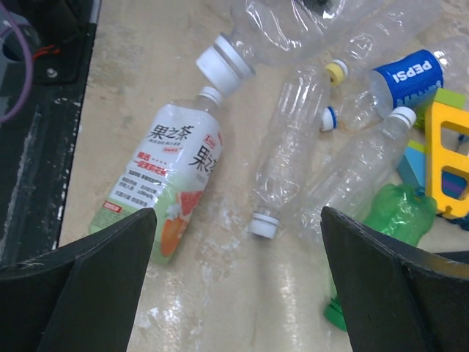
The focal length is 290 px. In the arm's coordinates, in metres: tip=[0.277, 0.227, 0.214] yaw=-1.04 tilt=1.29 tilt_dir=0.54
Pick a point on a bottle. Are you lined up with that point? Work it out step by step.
Bottle: at (171, 165)
Going straight down, the gripper lands at: (244, 265)
Offset right in the image ≈ -0.074 m
Offset up in the image ≈ 0.090 m
Image right, in the arm's axes = (cos(yaw), sin(yaw)) = (cos(-1.04), sin(-1.04)) = (0.506, -0.862)
Image up, in the arm's axes = (-sin(yaw), cos(yaw)) = (0.862, 0.506)
Move = offset right × image right + offset up × image up = -0.074 × (0.506, -0.862) + 0.090 × (0.862, 0.506) = (0.040, 0.109) m
Target = tip + move = (0.277, 0.227) + (0.040, 0.109) = (0.317, 0.336) m
Distance to move = √(0.040² + 0.109²) = 0.116 m
Lined up (within 0.02 m)? 0.116 ≥ 0.02, so no
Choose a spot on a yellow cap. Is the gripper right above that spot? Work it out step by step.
Yellow cap: at (335, 70)
Going straight down, the gripper lands at: (244, 265)
Offset right in the image ≈ 0.123 m
Offset up in the image ≈ 0.245 m
Image right, in the arm's axes = (cos(yaw), sin(yaw)) = (cos(-1.04), sin(-1.04)) = (0.506, -0.862)
Image up, in the arm's axes = (-sin(yaw), cos(yaw)) = (0.862, 0.506)
Move = offset right × image right + offset up × image up = 0.123 × (0.506, -0.862) + 0.245 × (0.862, 0.506) = (0.273, 0.018) m
Target = tip + move = (0.277, 0.227) + (0.273, 0.018) = (0.550, 0.245) m
Distance to move = √(0.273² + 0.018²) = 0.274 m
Lined up (within 0.02 m)? 0.274 ≥ 0.02, so no
